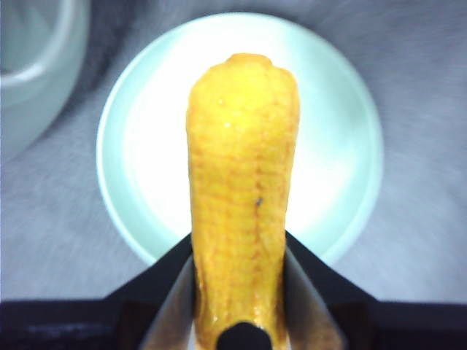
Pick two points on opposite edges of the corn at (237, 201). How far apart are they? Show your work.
True span ~ 2.9 cm
Endpoints: (191, 201), (287, 201)
Span in pixels = 287 - 191 = 96 px
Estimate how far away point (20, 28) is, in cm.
22.1
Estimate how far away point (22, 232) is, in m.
0.271
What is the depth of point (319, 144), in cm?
25.6
